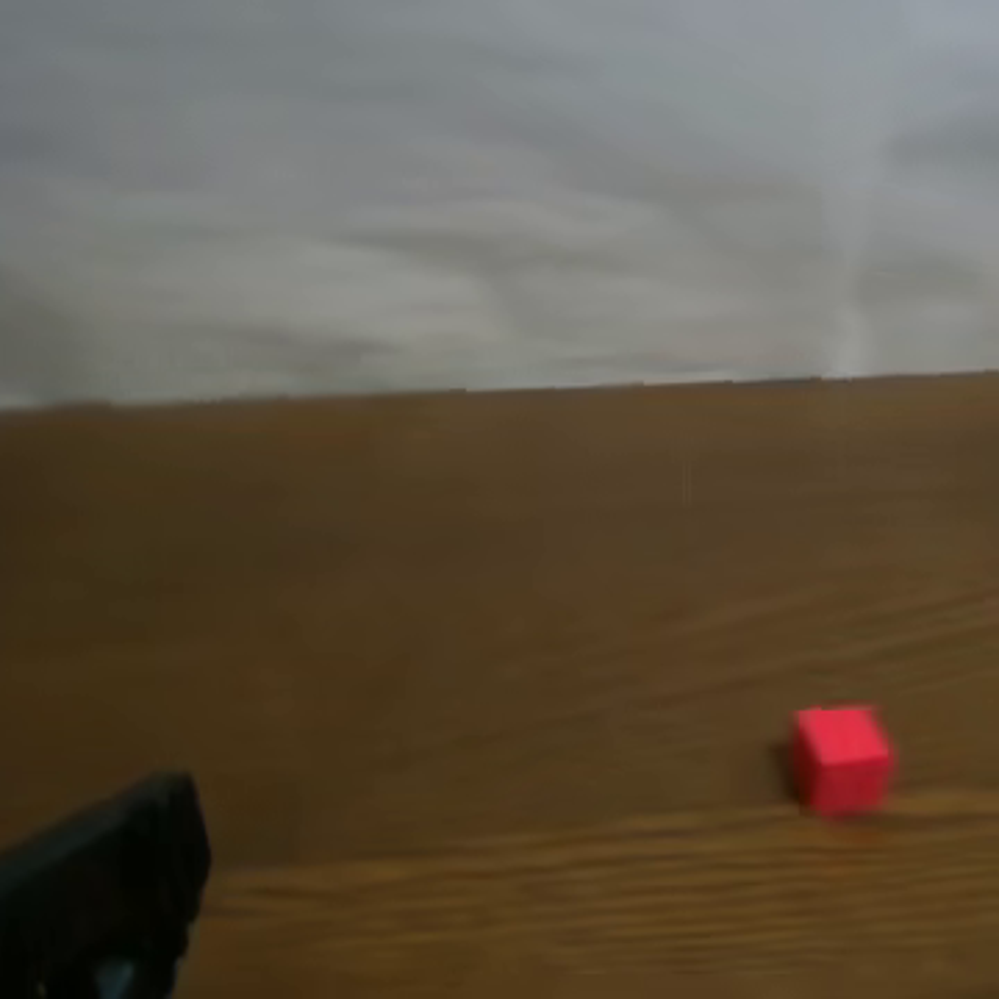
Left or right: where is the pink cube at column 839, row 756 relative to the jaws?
right

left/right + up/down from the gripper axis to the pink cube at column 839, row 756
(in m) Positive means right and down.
0.063, 0.142

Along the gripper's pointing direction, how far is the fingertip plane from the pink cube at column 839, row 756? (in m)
0.171

